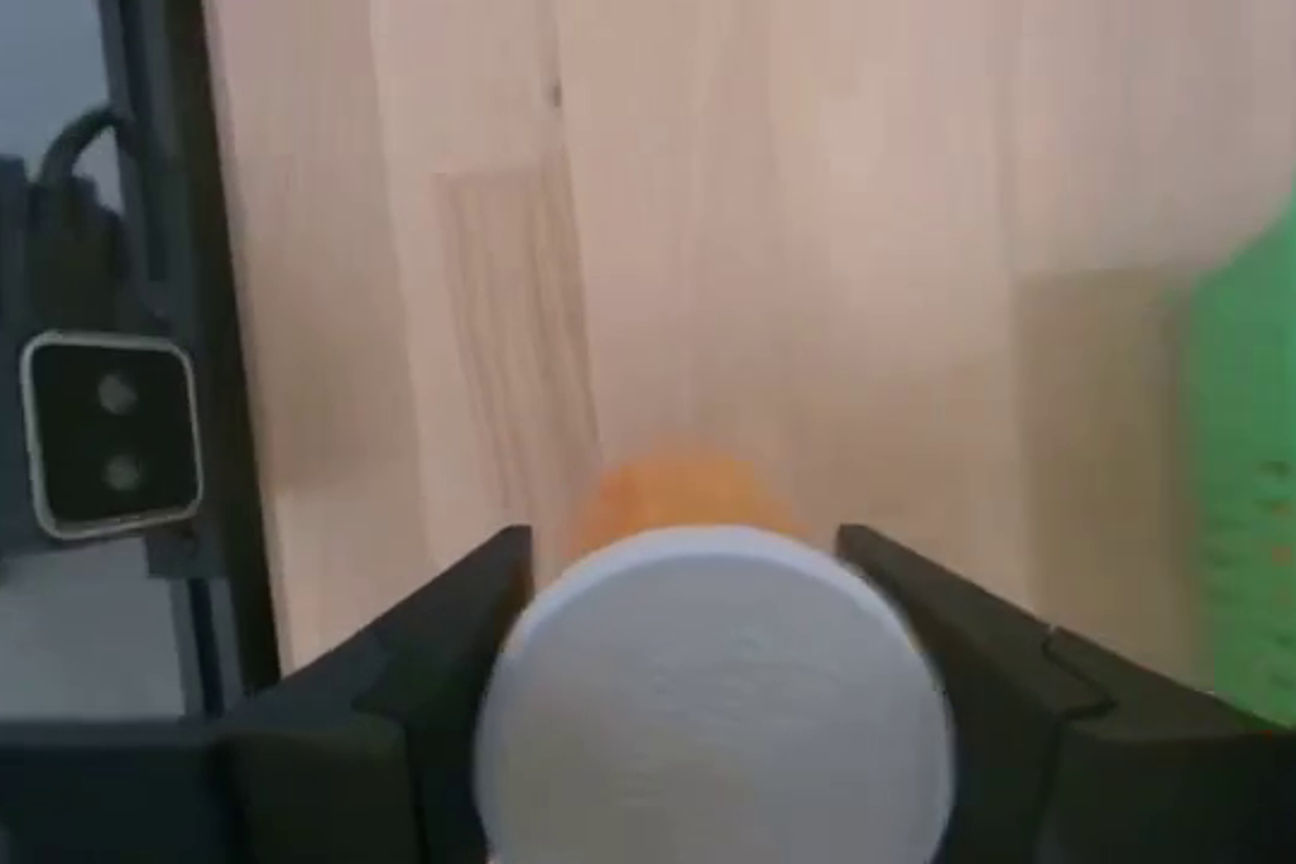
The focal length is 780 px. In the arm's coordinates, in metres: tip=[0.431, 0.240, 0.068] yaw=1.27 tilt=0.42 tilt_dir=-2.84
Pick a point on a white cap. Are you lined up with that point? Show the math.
White cap: pixel (714, 730)
Spot straight below the gripper: (676, 565)
Offset right in the picture ≈ 0.009 m
Offset up in the picture ≈ -0.011 m
Picture right, in the arm's axes = (cos(yaw), sin(yaw)) = (cos(1.27), sin(1.27)) = (0.296, 0.955)
Picture up, in the arm's axes = (-sin(yaw), cos(yaw)) = (-0.955, 0.296)
Move = offset right × picture right + offset up × picture up = 0.009 × (0.296, 0.955) + (-0.011) × (-0.955, 0.296) = (0.013, 0.005) m
Goal = tip + move = (0.431, 0.240) + (0.013, 0.005) = (0.444, 0.245) m
Distance to move = √(0.013² + 0.005²) = 0.014 m
Lined up (within 0.02 m)? 0.014 < 0.02, so yes
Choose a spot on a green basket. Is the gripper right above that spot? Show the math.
Green basket: pixel (1280, 308)
Spot straight below the gripper: (676, 565)
Offset right in the picture ≈ 0.086 m
Offset up in the picture ≈ 0.037 m
Picture right, in the arm's axes = (cos(yaw), sin(yaw)) = (cos(1.27), sin(1.27)) = (0.296, 0.955)
Picture up, in the arm's axes = (-sin(yaw), cos(yaw)) = (-0.955, 0.296)
Move = offset right × picture right + offset up × picture up = 0.086 × (0.296, 0.955) + 0.037 × (-0.955, 0.296) = (-0.010, 0.093) m
Goal = tip + move = (0.431, 0.240) + (-0.010, 0.093) = (0.421, 0.333) m
Distance to move = √((-0.010)² + 0.093²) = 0.094 m
Lined up (within 0.02 m)? 0.094 ≥ 0.02, so no
